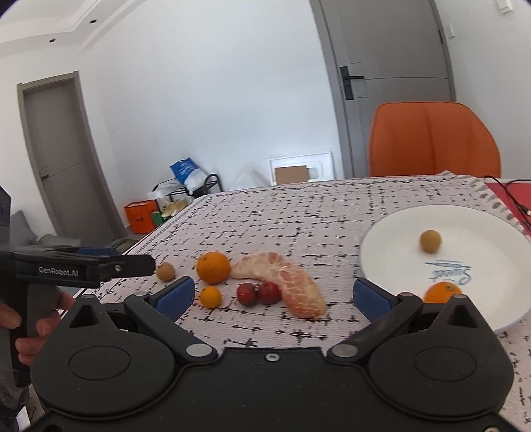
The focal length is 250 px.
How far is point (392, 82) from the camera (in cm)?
130.6
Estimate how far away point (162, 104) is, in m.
1.849
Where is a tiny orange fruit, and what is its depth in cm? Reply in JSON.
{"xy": [211, 296], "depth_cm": 25.2}
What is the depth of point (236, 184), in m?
1.823
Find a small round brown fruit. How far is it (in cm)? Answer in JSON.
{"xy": [430, 239], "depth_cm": 23.9}
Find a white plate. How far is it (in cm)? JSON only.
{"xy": [484, 254], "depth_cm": 20.4}
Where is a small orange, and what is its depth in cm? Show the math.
Pixel: (212, 267)
Endpoints: (196, 267), (230, 267)
Size in pixels = 230 − 196 = 34 px
Real size ≈ 4.2 cm
Distance from the camera = focal length × real size ÷ size in pixels = 250 × 4.2 ÷ 34 = 30.9 cm
